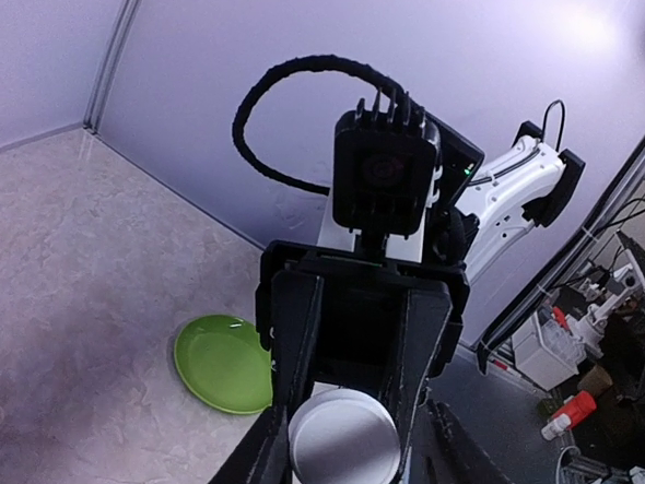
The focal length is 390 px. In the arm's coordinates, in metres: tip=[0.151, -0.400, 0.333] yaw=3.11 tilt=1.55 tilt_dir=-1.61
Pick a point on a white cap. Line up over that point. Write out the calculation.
White cap: pixel (343, 437)
Going straight down, the gripper lands at: (355, 420)
Gap right in the picture ≈ -0.005 m
Gap up in the picture ≈ -0.007 m
Picture right, in the arm's axes = (cos(yaw), sin(yaw)) = (cos(3.11), sin(3.11)) = (-1.000, 0.032)
Picture up, in the arm's axes = (-sin(yaw), cos(yaw)) = (-0.032, -1.000)
Move = gap right * picture right + gap up * picture up = -0.005 * (-1.000, 0.032) + (-0.007) * (-0.032, -1.000) = (0.005, 0.007) m
Target = tip + move = (0.151, -0.400) + (0.005, 0.007) = (0.156, -0.393) m
Distance to move = sqrt(0.005^2 + 0.007^2) = 0.009 m
Lined up already (within 0.02 m)? 0.009 < 0.02, so yes
